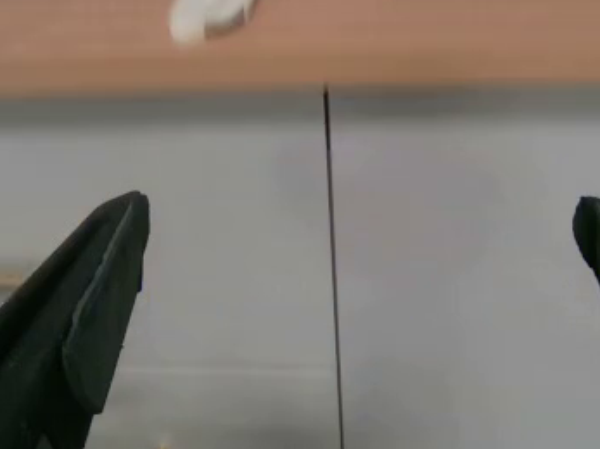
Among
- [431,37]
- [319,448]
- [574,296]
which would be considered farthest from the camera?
[319,448]

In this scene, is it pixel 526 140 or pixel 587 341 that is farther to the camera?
pixel 587 341

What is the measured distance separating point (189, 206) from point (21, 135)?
9.9 cm

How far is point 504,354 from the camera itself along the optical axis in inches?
16.94

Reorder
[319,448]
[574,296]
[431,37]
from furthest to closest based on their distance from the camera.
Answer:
[319,448], [574,296], [431,37]

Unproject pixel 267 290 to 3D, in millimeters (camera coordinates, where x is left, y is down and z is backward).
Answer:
(23, 46, -396)

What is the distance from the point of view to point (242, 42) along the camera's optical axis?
284 mm

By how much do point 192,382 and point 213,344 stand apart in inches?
2.29

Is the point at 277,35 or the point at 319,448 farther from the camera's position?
the point at 319,448

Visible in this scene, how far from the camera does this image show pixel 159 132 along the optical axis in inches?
12.22

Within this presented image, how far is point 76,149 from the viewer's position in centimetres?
32.2

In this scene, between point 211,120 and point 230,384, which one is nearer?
point 211,120

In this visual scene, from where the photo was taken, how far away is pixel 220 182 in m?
0.333

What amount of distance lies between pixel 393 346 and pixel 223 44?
25.9 cm

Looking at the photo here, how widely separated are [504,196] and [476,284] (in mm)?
79

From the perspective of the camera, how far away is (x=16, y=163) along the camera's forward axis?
1.091ft

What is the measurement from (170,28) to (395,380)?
0.318 metres

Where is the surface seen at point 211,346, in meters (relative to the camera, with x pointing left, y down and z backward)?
(0.068, 0.094, -0.442)

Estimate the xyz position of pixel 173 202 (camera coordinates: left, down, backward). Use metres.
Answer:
(0.076, -0.013, -0.346)

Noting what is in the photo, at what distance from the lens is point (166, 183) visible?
335mm

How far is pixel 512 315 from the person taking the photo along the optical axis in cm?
39.8

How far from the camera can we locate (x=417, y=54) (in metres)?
0.271

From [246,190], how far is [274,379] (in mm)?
197
